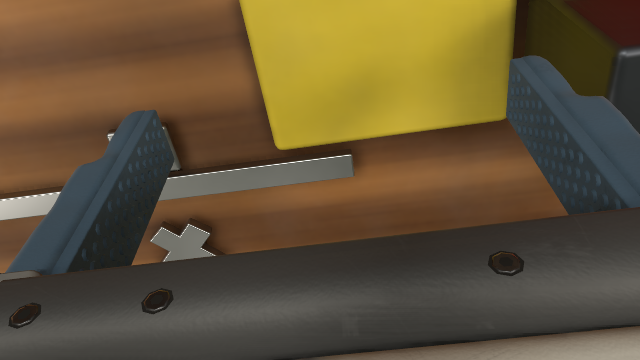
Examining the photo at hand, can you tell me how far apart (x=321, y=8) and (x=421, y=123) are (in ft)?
0.23

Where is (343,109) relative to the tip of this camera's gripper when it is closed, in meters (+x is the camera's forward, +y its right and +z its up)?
(0.065, 0.007, 0.010)

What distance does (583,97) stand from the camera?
0.13 m

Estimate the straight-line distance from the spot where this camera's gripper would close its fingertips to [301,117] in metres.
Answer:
0.07

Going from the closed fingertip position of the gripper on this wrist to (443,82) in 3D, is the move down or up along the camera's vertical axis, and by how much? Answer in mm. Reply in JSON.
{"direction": "up", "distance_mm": 21}

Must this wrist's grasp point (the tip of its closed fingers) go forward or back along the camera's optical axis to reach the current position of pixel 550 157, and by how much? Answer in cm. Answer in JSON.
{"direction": "back", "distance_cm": 3.3}

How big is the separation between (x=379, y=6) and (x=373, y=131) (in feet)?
0.19

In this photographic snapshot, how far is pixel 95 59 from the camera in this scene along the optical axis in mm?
223

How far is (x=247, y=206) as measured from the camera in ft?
0.89

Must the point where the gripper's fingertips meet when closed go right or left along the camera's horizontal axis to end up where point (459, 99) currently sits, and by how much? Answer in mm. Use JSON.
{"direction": "right", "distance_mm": 58}

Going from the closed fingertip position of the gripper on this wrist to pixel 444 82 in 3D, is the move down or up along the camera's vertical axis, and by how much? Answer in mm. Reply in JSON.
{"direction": "up", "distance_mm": 21}

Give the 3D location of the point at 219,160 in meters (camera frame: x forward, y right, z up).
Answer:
(0.255, -0.051, 0.010)

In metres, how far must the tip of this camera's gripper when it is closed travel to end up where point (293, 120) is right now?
0.07

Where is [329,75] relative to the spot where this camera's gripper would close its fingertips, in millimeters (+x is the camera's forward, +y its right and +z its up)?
(55, 0, 23)

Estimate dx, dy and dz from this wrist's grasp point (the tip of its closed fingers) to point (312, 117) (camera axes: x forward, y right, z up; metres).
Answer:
(0.067, -0.007, 0.007)

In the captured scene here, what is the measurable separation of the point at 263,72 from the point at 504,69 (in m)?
0.10

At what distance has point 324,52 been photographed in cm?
21.1

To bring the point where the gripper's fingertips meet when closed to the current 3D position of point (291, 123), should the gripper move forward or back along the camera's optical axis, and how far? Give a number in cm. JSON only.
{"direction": "forward", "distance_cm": 6.9}

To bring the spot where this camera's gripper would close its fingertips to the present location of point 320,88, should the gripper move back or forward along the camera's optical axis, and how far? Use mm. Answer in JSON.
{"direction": "forward", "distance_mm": 58}

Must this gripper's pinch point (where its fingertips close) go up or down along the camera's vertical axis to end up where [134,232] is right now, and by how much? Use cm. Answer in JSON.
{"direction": "down", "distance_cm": 3.6}
